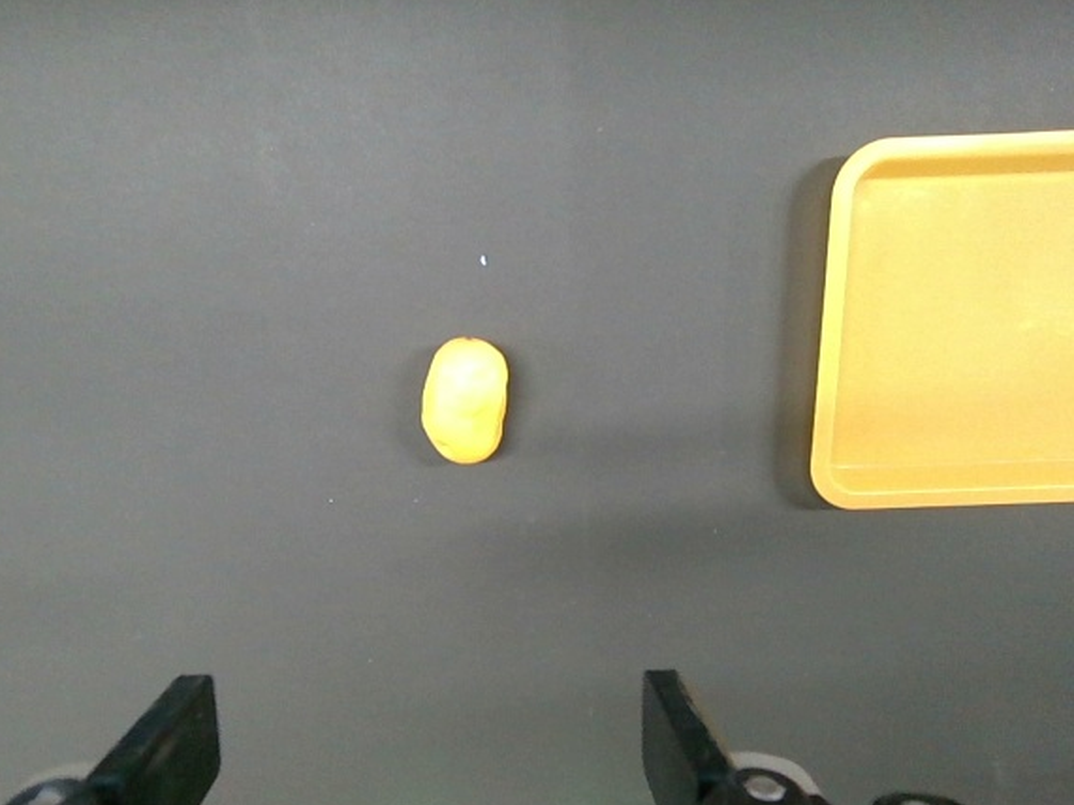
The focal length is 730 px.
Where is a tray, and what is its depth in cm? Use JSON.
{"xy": [947, 347], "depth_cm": 54.3}
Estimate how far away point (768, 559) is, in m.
0.592
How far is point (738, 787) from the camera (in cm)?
10.7
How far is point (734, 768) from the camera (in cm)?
11.6
